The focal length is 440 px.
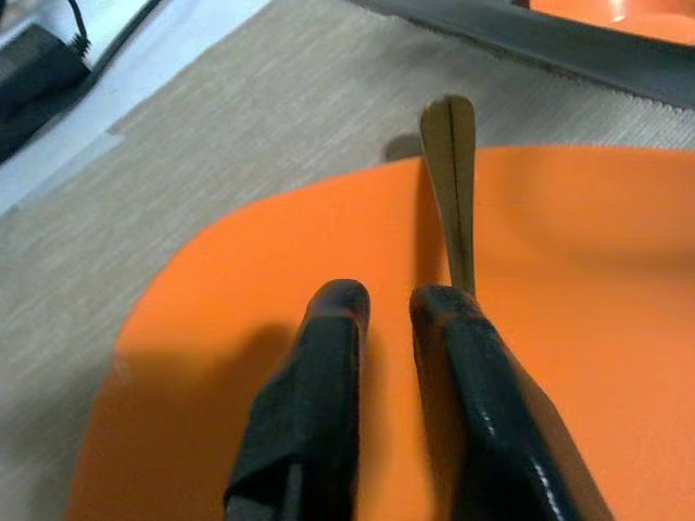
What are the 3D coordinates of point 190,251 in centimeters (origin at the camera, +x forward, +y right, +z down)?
(16.4, -5.9, -0.5)

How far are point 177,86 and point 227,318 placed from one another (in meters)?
0.173

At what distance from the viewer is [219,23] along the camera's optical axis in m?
0.281

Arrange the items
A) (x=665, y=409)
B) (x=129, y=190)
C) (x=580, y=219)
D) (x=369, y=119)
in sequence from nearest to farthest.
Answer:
(x=665, y=409)
(x=580, y=219)
(x=369, y=119)
(x=129, y=190)

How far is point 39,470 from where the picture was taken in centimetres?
15.8

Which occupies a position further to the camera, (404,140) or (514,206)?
(404,140)

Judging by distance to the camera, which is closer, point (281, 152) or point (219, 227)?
point (219, 227)

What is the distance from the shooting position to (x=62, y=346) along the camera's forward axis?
0.604ft

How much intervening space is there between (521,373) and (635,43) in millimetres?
161

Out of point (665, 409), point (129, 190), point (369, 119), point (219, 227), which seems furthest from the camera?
point (129, 190)

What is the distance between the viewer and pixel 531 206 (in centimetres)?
13.6

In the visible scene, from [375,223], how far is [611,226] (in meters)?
0.072

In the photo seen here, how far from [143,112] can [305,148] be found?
0.404 feet

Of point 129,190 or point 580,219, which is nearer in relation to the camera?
point 580,219

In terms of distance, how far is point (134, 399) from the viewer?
5.69 inches

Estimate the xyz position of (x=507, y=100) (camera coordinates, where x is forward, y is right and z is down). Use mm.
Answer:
(173, 64, -65)

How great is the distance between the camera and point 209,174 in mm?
208

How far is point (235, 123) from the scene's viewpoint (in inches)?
8.73

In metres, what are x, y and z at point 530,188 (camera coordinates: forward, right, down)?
(0.138, 0.058, -0.024)

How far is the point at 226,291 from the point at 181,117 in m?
0.132

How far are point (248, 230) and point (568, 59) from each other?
142 mm

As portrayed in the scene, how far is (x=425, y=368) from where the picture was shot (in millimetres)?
92

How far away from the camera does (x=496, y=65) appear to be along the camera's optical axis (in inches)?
7.25
